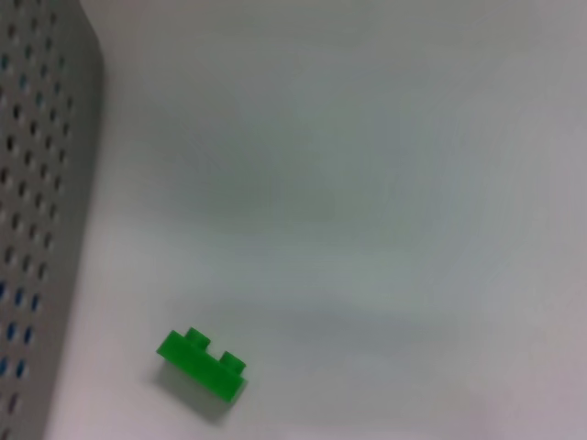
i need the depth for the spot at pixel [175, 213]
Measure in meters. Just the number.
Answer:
0.226
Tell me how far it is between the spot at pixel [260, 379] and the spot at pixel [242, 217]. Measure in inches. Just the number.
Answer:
2.5
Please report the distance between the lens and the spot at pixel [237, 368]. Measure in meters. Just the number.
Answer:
0.197
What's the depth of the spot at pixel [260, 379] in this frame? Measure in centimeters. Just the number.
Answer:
20.5
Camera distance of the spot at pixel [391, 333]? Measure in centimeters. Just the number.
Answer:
20.8
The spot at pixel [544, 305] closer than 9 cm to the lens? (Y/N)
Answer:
N
